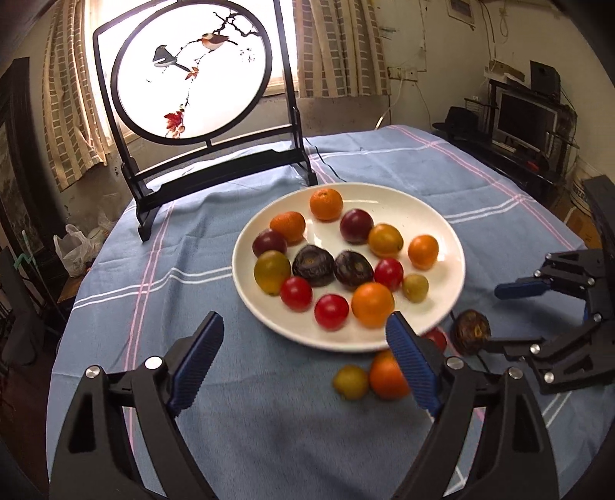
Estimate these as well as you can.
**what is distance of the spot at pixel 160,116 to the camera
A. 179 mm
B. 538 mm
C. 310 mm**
C

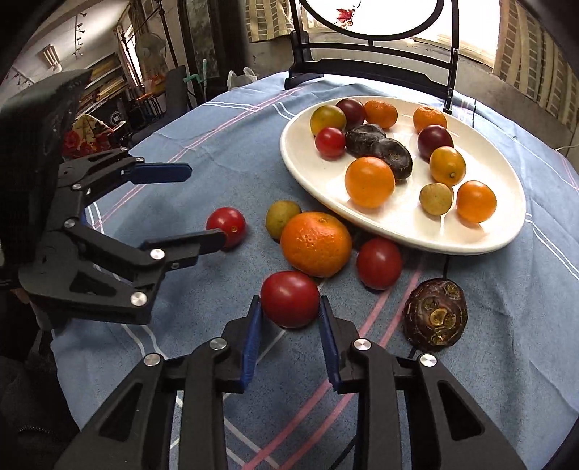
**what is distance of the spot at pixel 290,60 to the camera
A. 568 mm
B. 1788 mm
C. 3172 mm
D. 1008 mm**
D

